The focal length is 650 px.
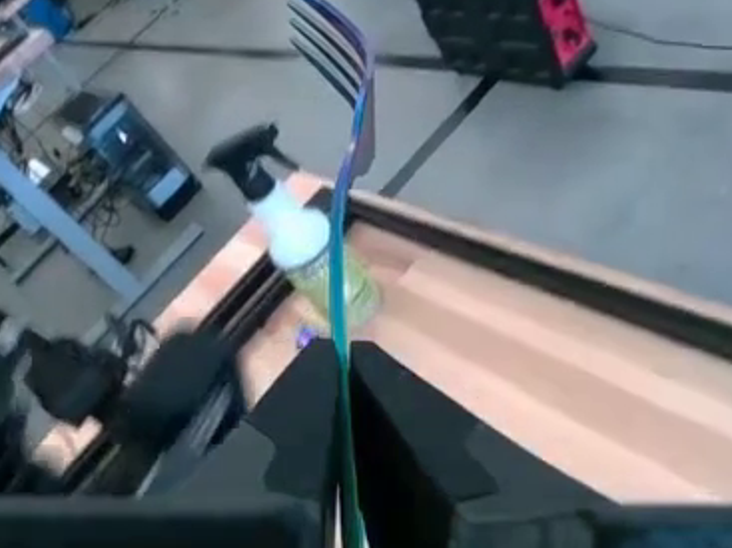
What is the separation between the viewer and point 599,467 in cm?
50.1

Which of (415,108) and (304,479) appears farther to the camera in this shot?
(415,108)

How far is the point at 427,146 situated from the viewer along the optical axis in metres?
2.105

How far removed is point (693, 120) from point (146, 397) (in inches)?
69.70

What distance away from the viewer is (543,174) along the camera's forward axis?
70.78 inches

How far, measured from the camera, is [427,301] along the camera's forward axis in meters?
0.679

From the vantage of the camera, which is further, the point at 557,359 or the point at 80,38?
the point at 80,38

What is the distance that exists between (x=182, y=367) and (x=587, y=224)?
1544 mm

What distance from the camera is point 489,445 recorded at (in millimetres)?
72

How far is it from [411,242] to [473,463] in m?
0.682

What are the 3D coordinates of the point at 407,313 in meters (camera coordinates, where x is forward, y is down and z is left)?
(0.682, 0.041, -0.040)

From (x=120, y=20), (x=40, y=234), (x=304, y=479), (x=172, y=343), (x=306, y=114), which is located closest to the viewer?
(x=304, y=479)

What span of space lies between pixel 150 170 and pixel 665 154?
6.058 feet

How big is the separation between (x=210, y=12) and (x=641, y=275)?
3500mm

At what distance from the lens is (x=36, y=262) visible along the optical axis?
2.937m

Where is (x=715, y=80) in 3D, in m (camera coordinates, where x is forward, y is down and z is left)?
(1.731, -0.489, -0.869)

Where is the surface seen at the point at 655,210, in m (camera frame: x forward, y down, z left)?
(1.566, -0.148, -0.652)

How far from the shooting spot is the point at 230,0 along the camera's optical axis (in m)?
4.016

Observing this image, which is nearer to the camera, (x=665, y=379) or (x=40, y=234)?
(x=665, y=379)

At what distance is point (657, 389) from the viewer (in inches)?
20.44

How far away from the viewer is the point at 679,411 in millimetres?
501

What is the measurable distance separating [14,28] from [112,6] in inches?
144.73

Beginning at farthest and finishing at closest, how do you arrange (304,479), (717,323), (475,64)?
1. (475,64)
2. (717,323)
3. (304,479)
